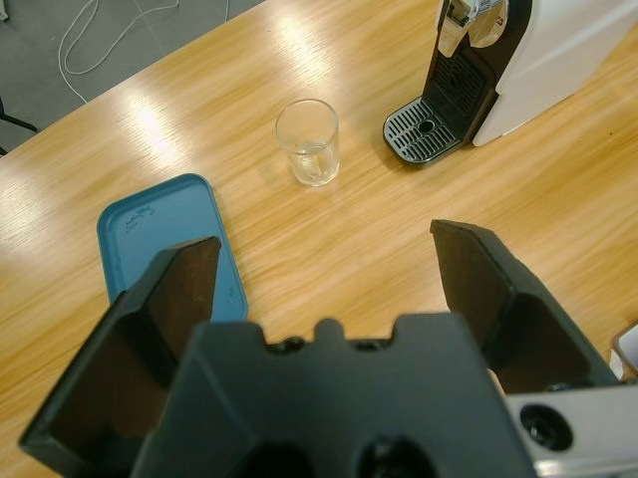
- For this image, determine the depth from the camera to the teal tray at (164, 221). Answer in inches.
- around 16.3 inches
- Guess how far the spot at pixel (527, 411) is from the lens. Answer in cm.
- around 4.8 centimeters
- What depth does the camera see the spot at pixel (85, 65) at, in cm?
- around 153.4 centimeters
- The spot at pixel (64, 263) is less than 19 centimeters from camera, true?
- no
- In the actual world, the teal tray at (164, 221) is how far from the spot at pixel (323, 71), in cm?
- around 32.2 centimeters
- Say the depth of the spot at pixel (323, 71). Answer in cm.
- around 44.7 centimeters
